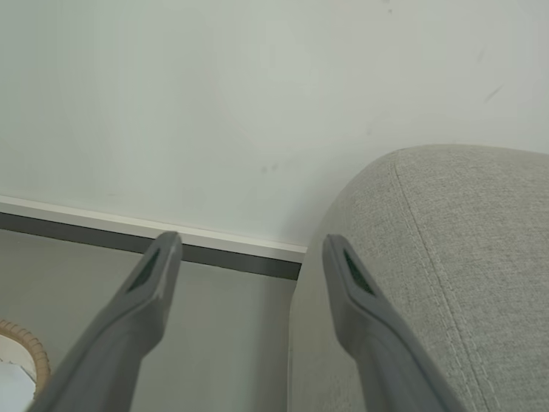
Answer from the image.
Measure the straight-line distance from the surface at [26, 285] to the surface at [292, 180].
~16.2 in
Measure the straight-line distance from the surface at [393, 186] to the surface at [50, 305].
~18.8 in
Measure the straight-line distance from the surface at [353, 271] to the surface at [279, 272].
~20.1 in
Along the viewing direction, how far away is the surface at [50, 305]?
~18.9 in
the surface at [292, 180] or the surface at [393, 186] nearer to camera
The surface at [393, 186]
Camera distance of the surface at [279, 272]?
~23.4 in
